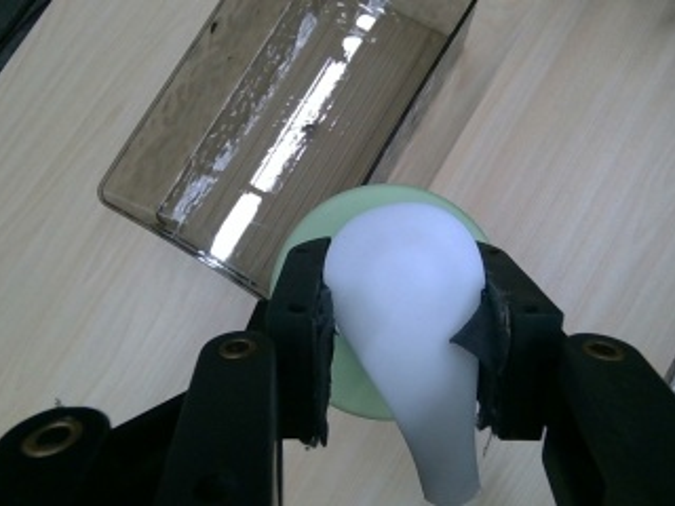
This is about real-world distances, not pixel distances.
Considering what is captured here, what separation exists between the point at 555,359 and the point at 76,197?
16.27 inches

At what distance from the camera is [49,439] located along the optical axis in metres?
0.057

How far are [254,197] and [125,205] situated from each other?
0.095m

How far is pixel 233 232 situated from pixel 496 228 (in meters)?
0.210

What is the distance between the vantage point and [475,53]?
0.372 metres

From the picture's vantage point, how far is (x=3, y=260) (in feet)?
1.284

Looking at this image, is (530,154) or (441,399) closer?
(441,399)

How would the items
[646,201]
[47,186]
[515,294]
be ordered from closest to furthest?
[515,294] → [646,201] → [47,186]

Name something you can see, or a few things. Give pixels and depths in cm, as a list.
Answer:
- cap [403, 317]: 9.0 cm

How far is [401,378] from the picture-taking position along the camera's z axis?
9.0 cm

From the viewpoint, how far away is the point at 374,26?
38.2 cm

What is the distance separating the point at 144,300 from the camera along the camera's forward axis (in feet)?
1.231

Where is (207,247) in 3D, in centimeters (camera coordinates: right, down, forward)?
(-10.5, -0.4, 37.4)

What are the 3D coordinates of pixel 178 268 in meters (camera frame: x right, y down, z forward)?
(-0.129, 0.013, 0.376)

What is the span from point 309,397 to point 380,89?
338 millimetres

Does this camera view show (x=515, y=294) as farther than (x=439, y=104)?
No

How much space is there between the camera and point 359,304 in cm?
9.3

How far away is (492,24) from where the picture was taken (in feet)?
1.226
